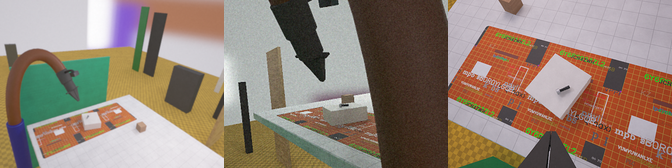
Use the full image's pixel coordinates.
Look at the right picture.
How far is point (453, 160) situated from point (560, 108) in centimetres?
131.7

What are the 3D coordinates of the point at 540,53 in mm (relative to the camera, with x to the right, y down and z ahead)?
(-54, -84, 363)

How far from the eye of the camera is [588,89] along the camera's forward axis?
315 millimetres

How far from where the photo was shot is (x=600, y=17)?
1.231 ft

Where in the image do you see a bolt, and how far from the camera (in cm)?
(562, 89), 26.9 cm

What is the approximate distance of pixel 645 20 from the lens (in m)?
0.353

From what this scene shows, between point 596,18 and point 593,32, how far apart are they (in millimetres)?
48

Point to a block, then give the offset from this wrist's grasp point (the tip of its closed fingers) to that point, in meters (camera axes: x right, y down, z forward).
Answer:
(511, 5), offset (-0.130, -0.294, 0.218)

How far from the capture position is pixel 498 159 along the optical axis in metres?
1.030

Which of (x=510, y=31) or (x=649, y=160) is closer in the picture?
(x=649, y=160)

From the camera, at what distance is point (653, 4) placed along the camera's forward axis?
1.201 feet

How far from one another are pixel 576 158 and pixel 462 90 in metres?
0.339

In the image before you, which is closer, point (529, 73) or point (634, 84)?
point (634, 84)

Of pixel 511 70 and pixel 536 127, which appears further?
pixel 511 70

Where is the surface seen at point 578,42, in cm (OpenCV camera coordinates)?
(5.0, -11.2, 35.9)

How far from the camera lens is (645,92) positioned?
296mm

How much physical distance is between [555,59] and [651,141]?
25.8 centimetres

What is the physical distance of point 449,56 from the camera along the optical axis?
15.86 inches

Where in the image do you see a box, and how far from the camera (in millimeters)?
(559, 79), 286 millimeters

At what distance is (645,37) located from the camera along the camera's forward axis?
0.338 metres
